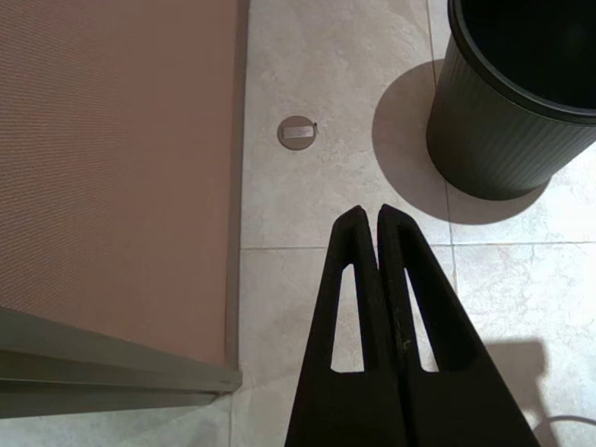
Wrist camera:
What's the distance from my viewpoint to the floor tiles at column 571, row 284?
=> 68 cm
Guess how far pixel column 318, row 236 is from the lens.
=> 73 cm
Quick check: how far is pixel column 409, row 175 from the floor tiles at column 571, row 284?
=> 29 cm
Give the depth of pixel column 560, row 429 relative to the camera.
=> 61 cm
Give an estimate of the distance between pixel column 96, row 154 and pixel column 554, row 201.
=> 66 cm
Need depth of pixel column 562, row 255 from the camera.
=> 69 cm
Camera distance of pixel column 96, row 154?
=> 31 cm
